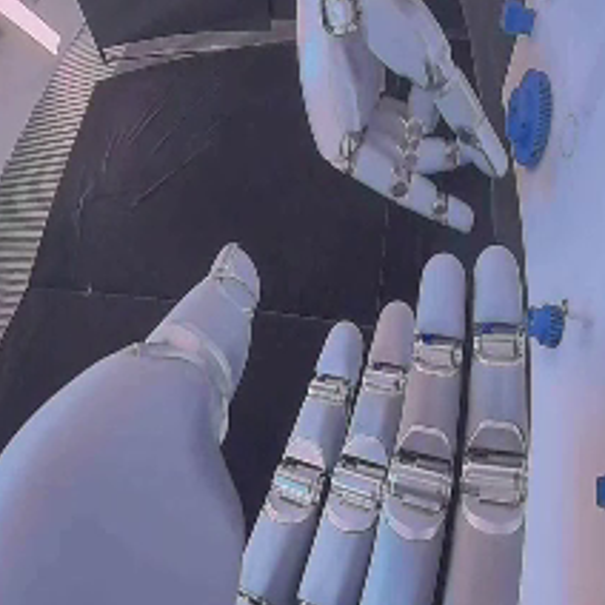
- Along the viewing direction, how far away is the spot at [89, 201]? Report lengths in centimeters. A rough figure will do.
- 102 cm, roughly.
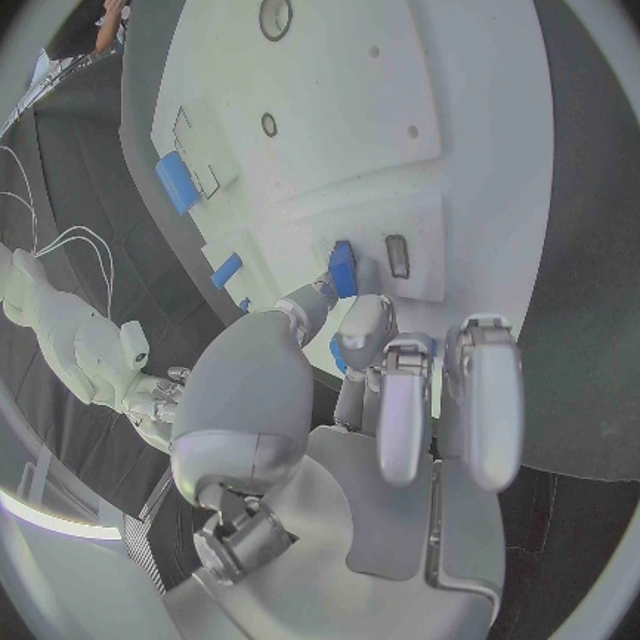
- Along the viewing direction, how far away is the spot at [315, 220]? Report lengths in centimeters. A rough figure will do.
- 13 cm, roughly.
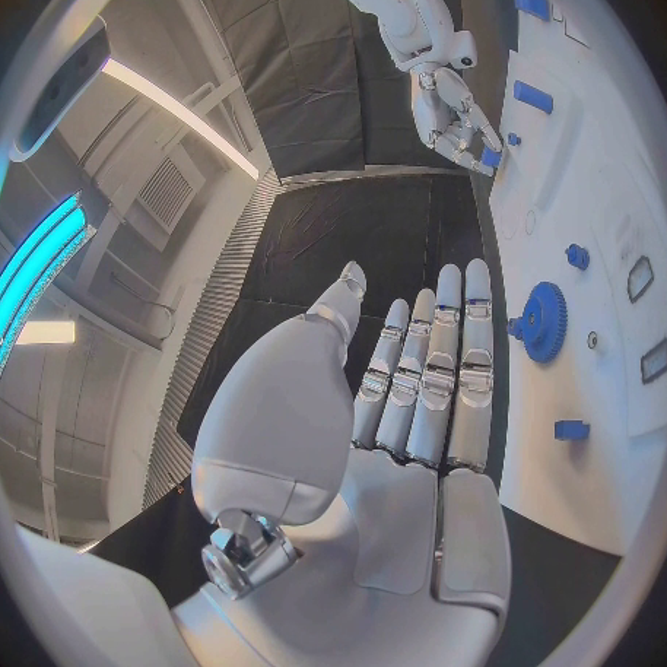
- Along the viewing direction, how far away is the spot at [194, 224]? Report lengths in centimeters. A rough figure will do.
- 166 cm, roughly.
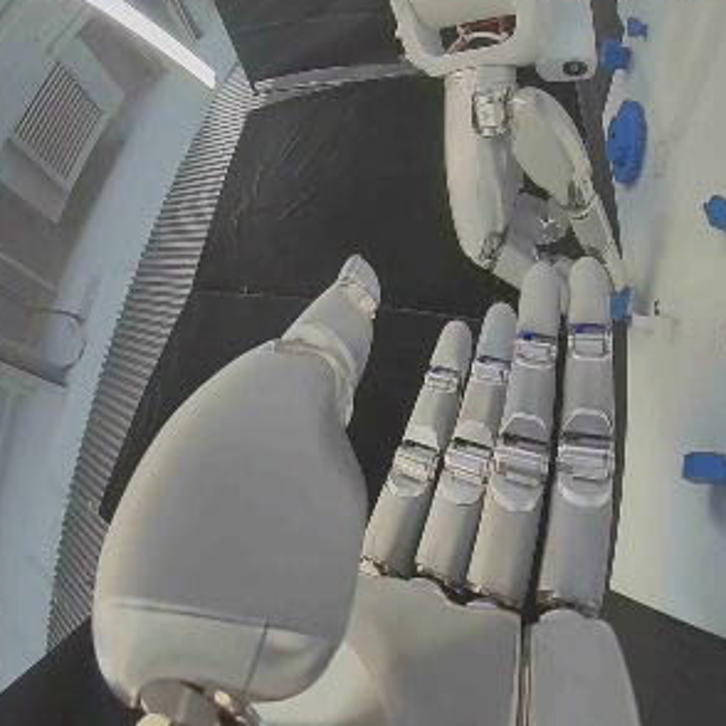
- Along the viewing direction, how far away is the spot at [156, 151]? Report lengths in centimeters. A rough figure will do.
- 150 cm, roughly.
